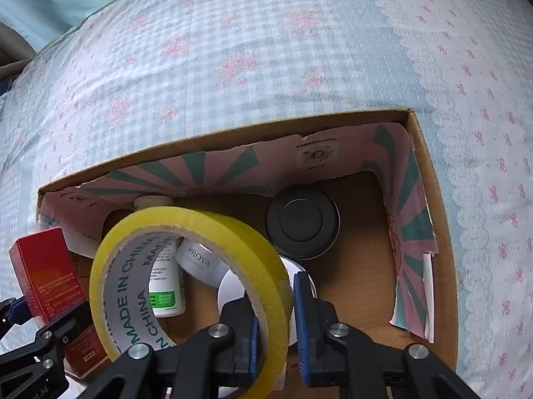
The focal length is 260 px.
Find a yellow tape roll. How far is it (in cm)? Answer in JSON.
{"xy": [190, 264], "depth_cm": 18.7}
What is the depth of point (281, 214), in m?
0.181
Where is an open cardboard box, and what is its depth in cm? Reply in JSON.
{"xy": [440, 222], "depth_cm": 11.7}
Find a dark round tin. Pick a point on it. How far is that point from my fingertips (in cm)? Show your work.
Where the fingertips would meet: pixel (276, 286), depth ≈ 12.9 cm
Dark round tin: pixel (303, 222), depth ≈ 17.7 cm
Forward = object depth − fingertip depth = 17.7 − 12.9 = 4.8 cm
Right of the fingertips ≈ 1.8 cm
Down from the fingertips ≈ -3.1 cm
Distance = √(forward² + right² + down²) = √(4.8² + 1.8² + (-3.1)²) = 6.0 cm
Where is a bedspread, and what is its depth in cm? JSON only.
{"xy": [275, 53], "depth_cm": 25.2}
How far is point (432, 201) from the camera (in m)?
0.120
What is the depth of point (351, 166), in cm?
19.9
